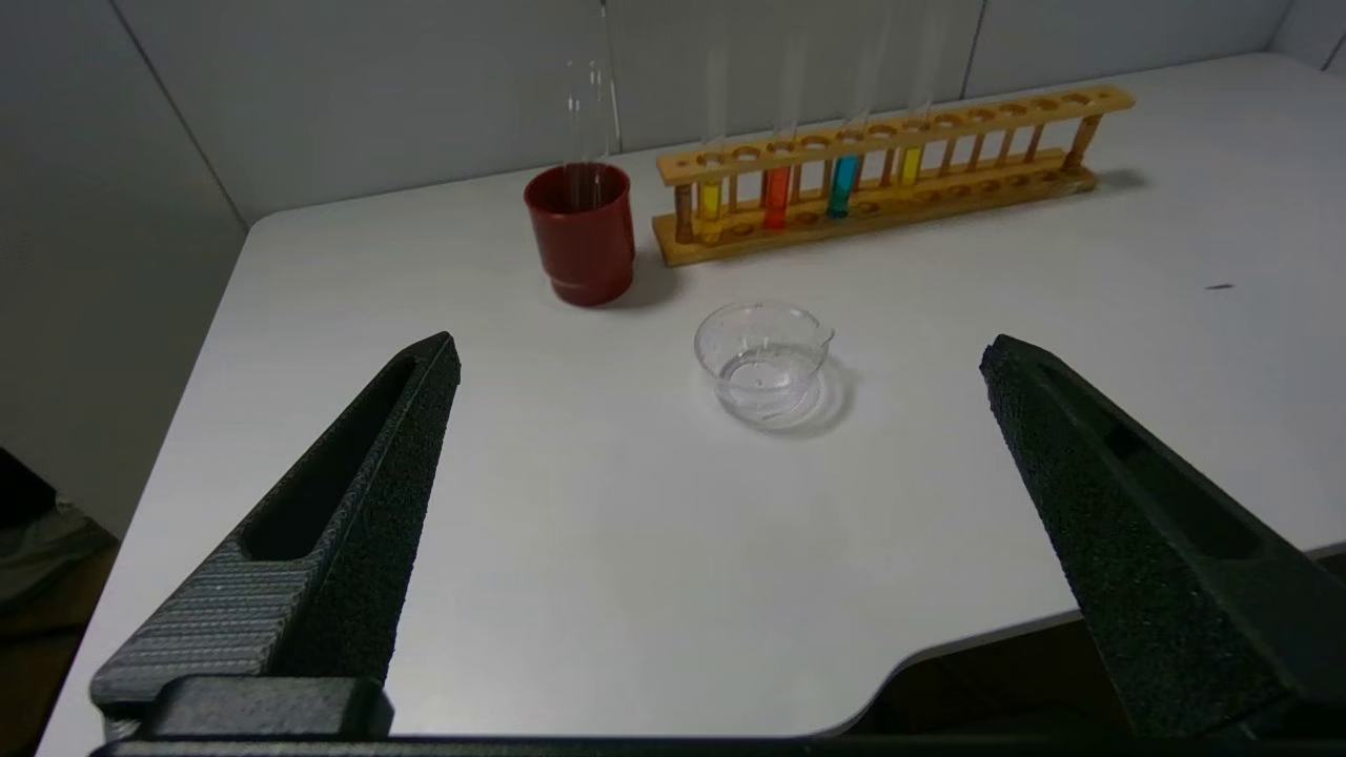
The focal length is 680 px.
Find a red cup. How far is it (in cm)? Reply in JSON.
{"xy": [586, 240], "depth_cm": 50.9}
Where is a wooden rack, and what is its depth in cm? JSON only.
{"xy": [1002, 180], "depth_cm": 59.5}
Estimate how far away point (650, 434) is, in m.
0.449
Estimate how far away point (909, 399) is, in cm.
44.9
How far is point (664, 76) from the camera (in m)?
0.689
